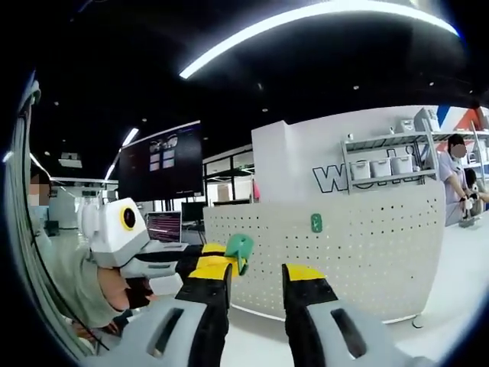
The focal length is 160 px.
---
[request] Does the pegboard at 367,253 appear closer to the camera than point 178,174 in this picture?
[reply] Yep
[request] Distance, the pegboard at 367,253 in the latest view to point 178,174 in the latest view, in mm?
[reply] 745 millimetres
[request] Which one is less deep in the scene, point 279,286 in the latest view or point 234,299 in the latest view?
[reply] Point 279,286 in the latest view
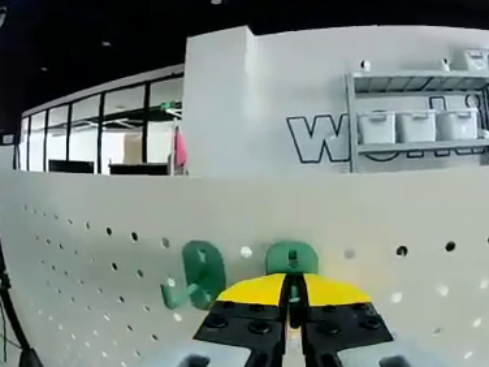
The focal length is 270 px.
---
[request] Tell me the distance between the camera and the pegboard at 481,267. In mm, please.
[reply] 97 millimetres
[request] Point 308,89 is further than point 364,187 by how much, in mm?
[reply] 2447 millimetres
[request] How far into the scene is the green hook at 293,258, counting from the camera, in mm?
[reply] 126 millimetres
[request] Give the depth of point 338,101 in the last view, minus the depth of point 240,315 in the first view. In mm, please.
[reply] 2059 millimetres
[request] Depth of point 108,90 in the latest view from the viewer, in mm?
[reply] 4128 millimetres
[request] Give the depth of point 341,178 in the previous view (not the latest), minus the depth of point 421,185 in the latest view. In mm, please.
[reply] 2379 millimetres
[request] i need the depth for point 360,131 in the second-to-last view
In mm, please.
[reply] 2270 millimetres
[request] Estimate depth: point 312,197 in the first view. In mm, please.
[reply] 2765 millimetres
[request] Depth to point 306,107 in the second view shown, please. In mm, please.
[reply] 2583 millimetres
